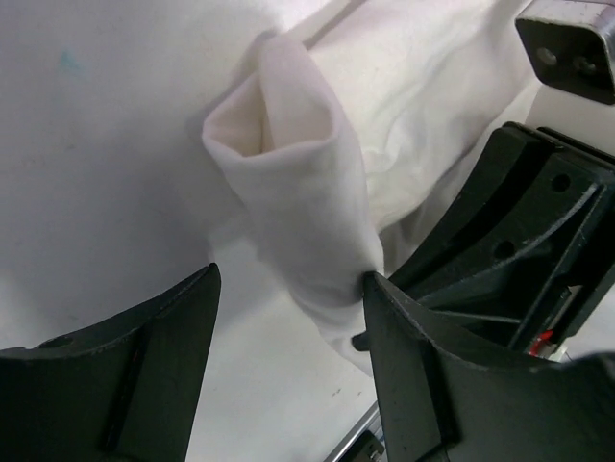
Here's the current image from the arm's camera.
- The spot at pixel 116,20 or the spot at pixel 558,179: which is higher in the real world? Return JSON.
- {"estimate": "spot at pixel 558,179"}
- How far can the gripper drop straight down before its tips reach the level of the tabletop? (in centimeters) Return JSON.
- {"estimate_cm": 2.7}
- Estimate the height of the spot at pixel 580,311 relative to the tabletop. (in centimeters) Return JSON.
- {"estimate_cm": 10.5}
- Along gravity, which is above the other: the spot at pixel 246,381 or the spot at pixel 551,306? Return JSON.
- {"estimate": "spot at pixel 551,306"}
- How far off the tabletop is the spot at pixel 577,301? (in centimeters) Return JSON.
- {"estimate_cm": 10.3}
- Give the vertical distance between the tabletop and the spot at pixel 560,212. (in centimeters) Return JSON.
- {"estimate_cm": 8.6}
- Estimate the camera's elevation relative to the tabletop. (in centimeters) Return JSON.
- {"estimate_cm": 11.9}
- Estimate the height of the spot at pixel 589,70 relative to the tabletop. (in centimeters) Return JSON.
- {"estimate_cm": 6.7}
